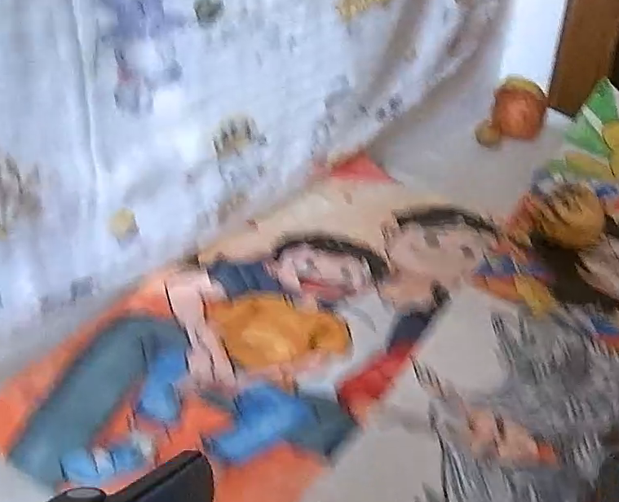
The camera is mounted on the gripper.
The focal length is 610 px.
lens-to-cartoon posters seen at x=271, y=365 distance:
30.0 cm
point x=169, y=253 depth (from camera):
32.3 cm
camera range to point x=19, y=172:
22.5 cm
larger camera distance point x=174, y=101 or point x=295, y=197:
point x=295, y=197
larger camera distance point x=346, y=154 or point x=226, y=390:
point x=346, y=154
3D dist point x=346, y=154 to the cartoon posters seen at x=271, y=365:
21.0 cm
